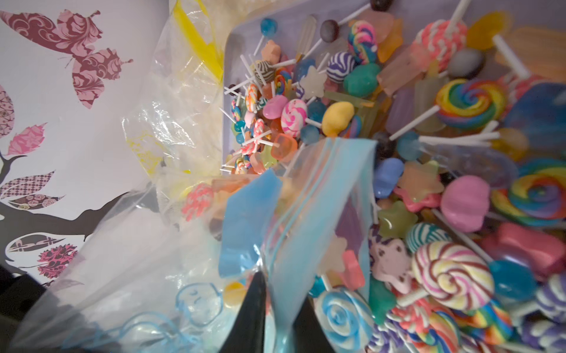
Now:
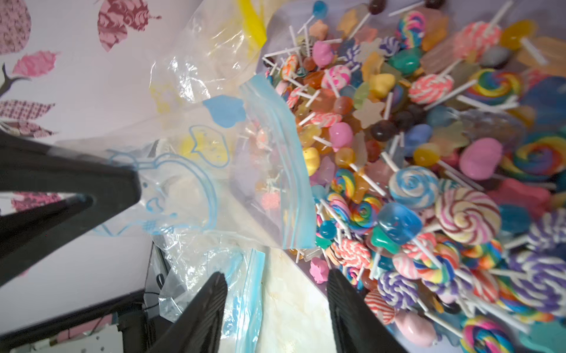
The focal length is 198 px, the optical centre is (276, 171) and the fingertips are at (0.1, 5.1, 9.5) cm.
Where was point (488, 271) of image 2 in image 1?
[498, 346]
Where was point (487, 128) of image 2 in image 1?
[466, 164]
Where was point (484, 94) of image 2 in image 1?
[458, 114]
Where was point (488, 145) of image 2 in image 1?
[470, 188]
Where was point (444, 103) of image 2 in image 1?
[413, 129]
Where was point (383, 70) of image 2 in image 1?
[339, 95]
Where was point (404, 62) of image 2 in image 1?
[360, 83]
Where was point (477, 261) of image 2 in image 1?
[482, 333]
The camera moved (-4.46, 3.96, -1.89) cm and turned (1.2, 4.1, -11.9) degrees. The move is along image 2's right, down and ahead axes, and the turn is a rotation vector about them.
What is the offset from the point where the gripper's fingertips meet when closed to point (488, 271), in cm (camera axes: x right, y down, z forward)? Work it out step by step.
Same point in image 1: (498, 346)
Lens distortion: small
With the camera's turn undone = (498, 346) rotated by (-1.2, -4.1, 11.9) degrees = (434, 380)
Shift in y = 380 - 271 = 109 px
Pixels from centre = 380 - 171 = 209 px
Depth = (focal length · move down - pixels from centre · move ahead) / shift = (198 · 3.96 - 209 · (-1.89)) / 109 = (784.08 - (-395.01)) / 109 = 1179.09 / 109 = 10.8 cm
Right of the camera ≈ 11.5 cm
Down from the camera ≈ 5.2 cm
Offset = (right, down, depth) - fingertips = (11.5, 5.2, 10.8) - (0.1, 5.1, 9.5) = (11.4, 0.1, 1.3) cm
Would the fingertips close on that exact spot? no
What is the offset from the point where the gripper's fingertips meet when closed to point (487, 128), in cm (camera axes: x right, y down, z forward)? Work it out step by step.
Same point in image 1: (466, 164)
Lens distortion: small
With the camera's turn undone = (466, 164) rotated by (-1.2, -4.1, 11.9) degrees = (438, 204)
Shift in y = 204 - 128 = 76 px
Pixels from centre = 204 - 171 = 33 px
Depth = (focal length · move down - pixels from centre · move ahead) / shift = (198 · 3.96 - 33 · (-1.89)) / 76 = (784.08 - (-62.37)) / 76 = 846.45 / 76 = 11.1 cm
Right of the camera ≈ 11.9 cm
Down from the camera ≈ -2.2 cm
Offset = (right, down, depth) - fingertips = (11.9, -2.2, 11.1) - (0.1, 5.1, 9.5) = (11.8, -7.3, 1.6) cm
Would the fingertips close on that exact spot? no
